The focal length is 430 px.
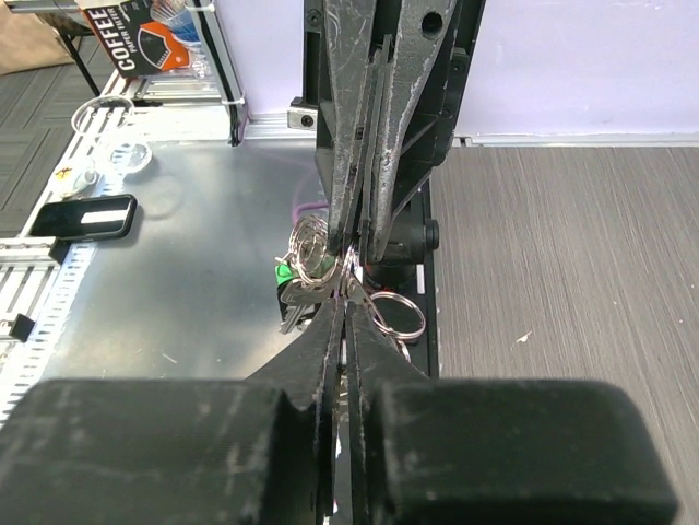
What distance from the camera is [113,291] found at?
1.850 feet

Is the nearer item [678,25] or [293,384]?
[293,384]

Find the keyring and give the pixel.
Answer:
[311,249]

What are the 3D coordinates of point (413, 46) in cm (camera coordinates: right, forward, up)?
(2.1, 14.3, 7.2)

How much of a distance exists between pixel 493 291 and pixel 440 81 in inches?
15.82

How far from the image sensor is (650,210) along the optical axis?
0.586 metres

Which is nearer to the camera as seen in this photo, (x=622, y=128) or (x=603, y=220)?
(x=603, y=220)

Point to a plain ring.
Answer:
(398, 313)

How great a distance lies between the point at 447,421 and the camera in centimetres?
3.4

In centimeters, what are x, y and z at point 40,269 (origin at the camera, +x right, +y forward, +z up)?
(-43.1, 58.8, -1.1)

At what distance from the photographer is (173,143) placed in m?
0.712

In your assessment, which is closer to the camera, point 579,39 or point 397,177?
point 397,177

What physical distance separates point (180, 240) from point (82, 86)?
2.041 m

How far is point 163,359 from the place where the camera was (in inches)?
20.04

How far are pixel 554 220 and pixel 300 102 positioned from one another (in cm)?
48.7

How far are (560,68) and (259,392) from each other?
2.401 ft

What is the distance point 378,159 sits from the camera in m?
0.140

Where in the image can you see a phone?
(85, 217)

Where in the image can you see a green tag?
(286,271)

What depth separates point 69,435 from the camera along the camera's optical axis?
3.2cm

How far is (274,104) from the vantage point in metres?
0.706

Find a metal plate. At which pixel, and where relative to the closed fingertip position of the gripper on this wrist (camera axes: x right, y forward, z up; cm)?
[175, 263], offset (-23.8, 43.4, 1.7)
